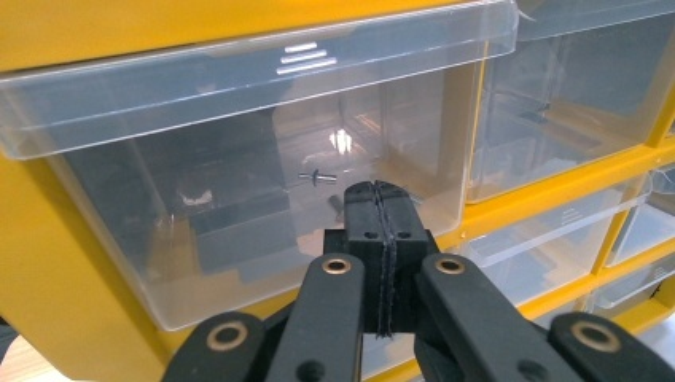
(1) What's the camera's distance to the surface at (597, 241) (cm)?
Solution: 20 centimeters
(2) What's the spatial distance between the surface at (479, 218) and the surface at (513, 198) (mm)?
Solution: 31 millimeters
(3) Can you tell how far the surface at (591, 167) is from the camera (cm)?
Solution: 16 centimeters
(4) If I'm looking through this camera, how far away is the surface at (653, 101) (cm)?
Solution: 16 centimeters
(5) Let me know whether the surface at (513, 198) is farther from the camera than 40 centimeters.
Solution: No
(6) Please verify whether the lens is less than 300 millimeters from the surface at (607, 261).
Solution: Yes
